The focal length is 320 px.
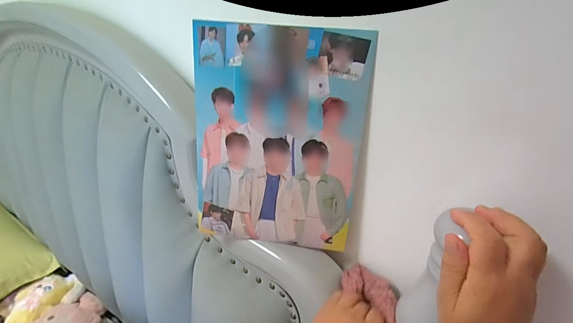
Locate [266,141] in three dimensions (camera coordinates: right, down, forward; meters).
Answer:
(-0.025, -0.024, 0.392)

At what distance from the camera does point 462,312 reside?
0.826ft

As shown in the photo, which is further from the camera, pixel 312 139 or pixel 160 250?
pixel 160 250

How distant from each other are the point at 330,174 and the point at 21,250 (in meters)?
1.083

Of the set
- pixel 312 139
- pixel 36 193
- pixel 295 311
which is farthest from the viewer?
pixel 36 193

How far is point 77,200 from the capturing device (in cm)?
72.1

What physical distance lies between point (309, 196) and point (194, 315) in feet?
1.210

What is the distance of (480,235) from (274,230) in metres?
0.256

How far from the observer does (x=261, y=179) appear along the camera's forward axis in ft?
1.346

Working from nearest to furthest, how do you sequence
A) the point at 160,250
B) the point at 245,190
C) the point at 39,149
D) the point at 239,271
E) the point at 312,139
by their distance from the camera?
the point at 312,139, the point at 245,190, the point at 239,271, the point at 160,250, the point at 39,149

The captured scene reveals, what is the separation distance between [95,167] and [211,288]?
331 millimetres

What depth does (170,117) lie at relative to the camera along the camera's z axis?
0.487 meters

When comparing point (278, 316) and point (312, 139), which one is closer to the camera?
point (312, 139)

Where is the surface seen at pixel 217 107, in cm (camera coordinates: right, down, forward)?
(-8.4, -6.6, 38.7)

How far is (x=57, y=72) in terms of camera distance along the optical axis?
690mm

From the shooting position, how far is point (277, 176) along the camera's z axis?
40.7 cm

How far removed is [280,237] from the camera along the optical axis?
1.441 ft

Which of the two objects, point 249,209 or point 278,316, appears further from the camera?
point 278,316

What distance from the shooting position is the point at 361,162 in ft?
1.292

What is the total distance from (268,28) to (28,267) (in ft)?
3.630

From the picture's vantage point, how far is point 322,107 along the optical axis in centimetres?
36.8

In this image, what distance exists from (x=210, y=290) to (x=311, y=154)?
0.329 metres

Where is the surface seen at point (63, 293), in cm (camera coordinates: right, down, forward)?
(-68.2, 40.4, 96.7)
